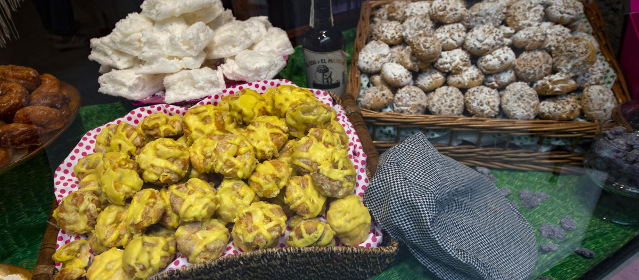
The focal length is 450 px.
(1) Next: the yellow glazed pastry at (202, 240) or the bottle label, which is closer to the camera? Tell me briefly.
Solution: The yellow glazed pastry, it seems.
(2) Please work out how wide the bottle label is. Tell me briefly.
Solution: Best guess: 7.5 cm.
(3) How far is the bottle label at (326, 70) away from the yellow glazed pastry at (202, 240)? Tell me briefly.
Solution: About 36.0 cm.
